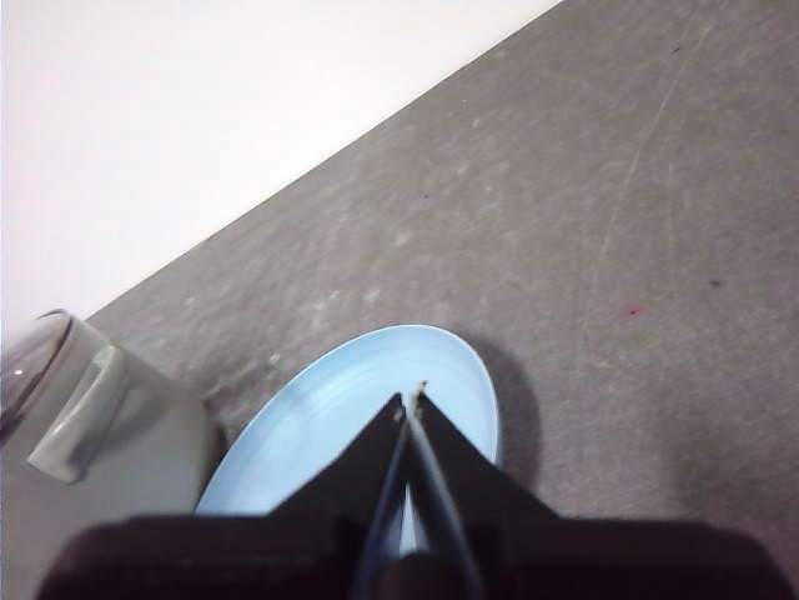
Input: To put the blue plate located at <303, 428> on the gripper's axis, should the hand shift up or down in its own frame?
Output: down
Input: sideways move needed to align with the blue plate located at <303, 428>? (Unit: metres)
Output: 0.066 m left
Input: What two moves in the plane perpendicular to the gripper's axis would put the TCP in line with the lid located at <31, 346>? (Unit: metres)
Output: 0.268 m left, 0.105 m down
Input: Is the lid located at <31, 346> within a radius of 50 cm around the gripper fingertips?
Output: yes
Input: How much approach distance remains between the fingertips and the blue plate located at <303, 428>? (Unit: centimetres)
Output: approx. 18.8 cm
